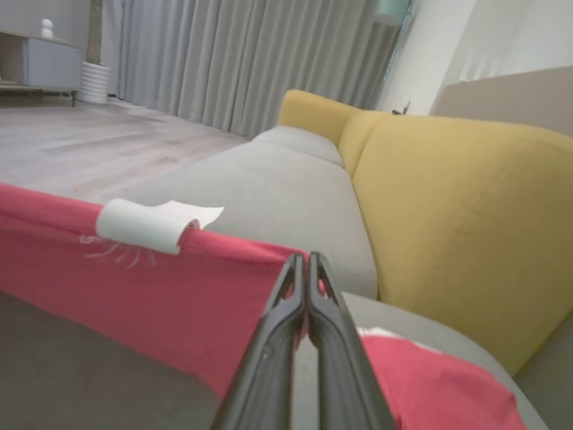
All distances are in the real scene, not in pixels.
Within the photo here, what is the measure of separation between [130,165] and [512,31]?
2144 mm

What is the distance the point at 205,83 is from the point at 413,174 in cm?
342.6

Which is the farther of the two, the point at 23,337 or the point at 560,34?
the point at 560,34

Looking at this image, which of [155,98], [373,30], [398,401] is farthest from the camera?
[155,98]

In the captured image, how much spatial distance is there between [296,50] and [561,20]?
8.555 ft

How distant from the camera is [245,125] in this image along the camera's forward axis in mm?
3677

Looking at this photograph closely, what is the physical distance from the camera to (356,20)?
3209mm

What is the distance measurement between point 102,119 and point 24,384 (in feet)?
9.44

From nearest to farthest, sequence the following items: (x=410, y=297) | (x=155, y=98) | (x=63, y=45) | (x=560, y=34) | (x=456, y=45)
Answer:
(x=410, y=297)
(x=560, y=34)
(x=456, y=45)
(x=63, y=45)
(x=155, y=98)

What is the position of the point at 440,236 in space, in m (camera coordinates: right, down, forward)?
(0.275, 0.039, 0.509)

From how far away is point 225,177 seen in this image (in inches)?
30.00

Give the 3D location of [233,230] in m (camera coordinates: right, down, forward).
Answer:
(-0.099, 0.029, 0.550)

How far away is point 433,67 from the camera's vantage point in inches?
71.10

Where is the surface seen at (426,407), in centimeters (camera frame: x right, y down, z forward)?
(9.6, 13.2, 18.5)

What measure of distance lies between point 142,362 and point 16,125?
7.591ft

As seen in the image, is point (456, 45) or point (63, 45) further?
point (63, 45)

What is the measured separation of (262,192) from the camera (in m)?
0.71

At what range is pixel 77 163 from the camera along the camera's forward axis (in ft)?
5.10

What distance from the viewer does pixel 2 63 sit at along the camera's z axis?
7.077 ft

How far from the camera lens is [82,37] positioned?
2.96 metres

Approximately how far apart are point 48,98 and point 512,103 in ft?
11.25

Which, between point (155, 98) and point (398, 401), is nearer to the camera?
point (398, 401)

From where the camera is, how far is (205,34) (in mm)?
3408
